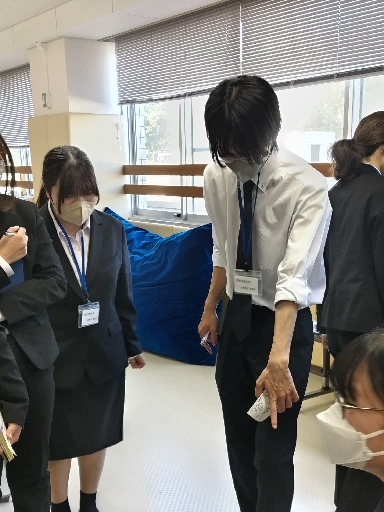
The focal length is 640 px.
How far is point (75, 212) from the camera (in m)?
2.049
